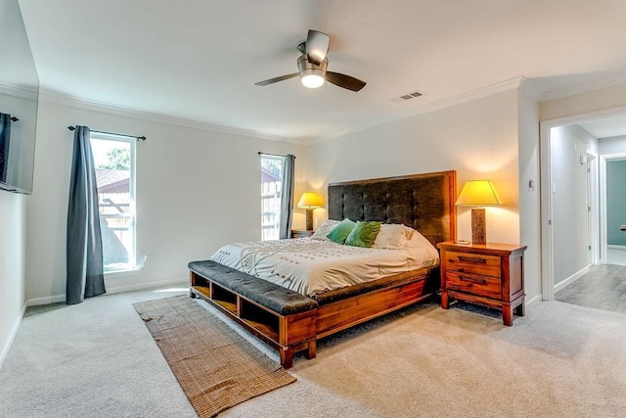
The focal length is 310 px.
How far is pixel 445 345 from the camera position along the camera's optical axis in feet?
8.40

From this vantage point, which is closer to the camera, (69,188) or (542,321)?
(542,321)

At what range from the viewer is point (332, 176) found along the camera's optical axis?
5660 mm

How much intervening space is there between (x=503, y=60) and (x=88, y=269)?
5.13 metres

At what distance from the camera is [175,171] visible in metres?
4.70

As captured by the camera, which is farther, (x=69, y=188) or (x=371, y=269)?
(x=69, y=188)

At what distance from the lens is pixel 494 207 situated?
3.51 meters

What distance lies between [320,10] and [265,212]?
405 cm

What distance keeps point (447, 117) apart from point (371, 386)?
3284mm

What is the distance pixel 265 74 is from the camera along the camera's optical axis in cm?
314

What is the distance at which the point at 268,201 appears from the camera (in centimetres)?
583

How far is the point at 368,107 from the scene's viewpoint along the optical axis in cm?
416

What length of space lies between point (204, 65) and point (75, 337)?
8.94 ft

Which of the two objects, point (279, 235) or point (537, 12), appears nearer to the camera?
point (537, 12)

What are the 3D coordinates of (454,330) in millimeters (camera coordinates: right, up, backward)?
(1296, -1112, -2857)

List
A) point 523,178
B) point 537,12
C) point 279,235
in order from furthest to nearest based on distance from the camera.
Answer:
point 279,235 → point 523,178 → point 537,12

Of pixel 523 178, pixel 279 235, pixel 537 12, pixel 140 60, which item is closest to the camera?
pixel 537 12

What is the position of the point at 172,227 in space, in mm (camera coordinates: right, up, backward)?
(-2110, -279, -4684)

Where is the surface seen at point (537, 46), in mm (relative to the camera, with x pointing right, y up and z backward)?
(1865, 1349, -2588)

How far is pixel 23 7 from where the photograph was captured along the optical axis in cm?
206

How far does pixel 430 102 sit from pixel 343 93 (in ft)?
3.86

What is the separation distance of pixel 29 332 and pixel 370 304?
3137 mm

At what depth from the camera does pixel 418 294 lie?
3.47 meters
